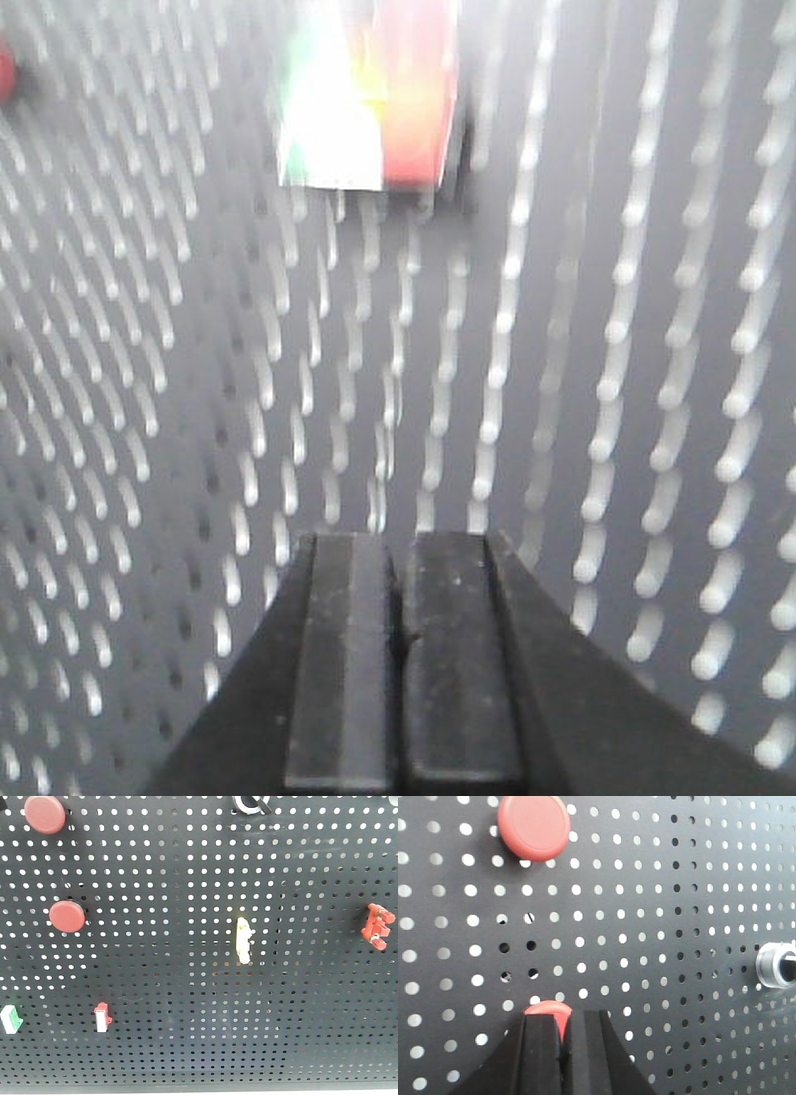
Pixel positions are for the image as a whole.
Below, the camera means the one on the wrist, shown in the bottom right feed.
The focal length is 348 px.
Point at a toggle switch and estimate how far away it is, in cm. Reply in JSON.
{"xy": [777, 964], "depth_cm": 26.3}
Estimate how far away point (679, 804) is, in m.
0.237
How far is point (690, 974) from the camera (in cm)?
24.5
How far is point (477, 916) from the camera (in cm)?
18.2
